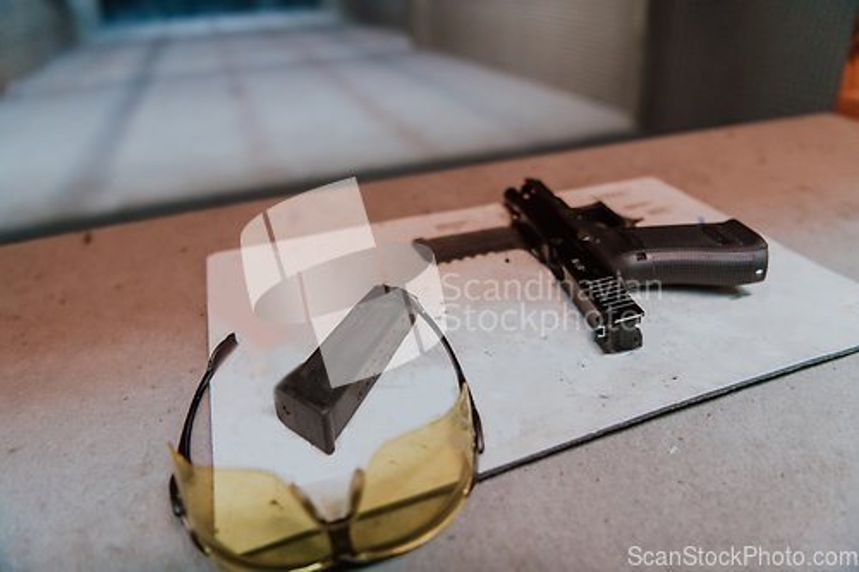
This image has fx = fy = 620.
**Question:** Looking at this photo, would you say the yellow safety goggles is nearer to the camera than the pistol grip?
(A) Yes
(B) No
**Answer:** (A) Yes

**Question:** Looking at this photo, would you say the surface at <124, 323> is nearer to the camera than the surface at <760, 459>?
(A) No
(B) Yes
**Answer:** (A) No

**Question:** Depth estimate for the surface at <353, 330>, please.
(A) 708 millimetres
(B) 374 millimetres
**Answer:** (B) 374 millimetres

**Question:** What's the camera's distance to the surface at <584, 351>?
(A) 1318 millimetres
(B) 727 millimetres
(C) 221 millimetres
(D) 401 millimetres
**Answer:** (D) 401 millimetres

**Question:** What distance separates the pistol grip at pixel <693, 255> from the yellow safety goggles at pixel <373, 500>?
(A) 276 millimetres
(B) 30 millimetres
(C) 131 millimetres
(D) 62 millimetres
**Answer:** (A) 276 millimetres

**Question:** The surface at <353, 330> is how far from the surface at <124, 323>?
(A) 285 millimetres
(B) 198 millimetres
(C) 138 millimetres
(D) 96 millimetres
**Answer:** (B) 198 millimetres

